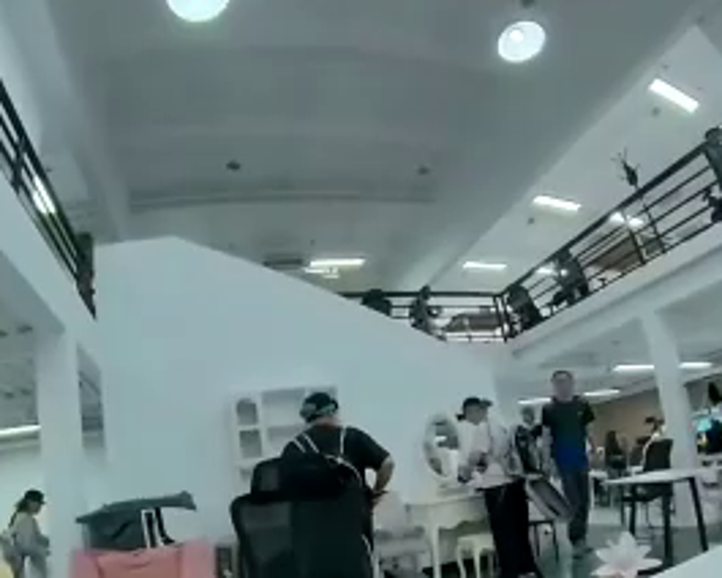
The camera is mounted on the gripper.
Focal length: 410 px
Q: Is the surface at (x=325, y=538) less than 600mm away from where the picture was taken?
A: No
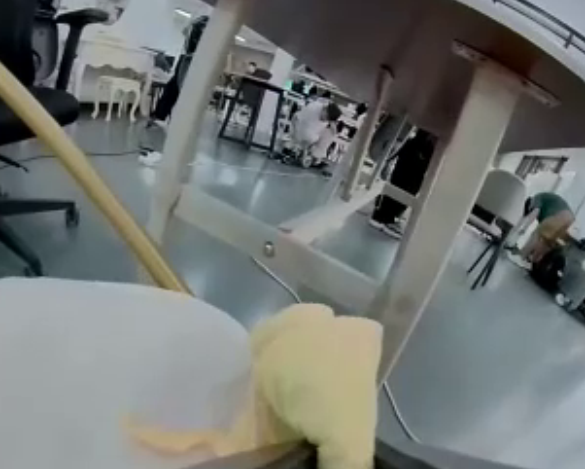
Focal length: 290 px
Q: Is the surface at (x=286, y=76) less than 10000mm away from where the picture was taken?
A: Yes
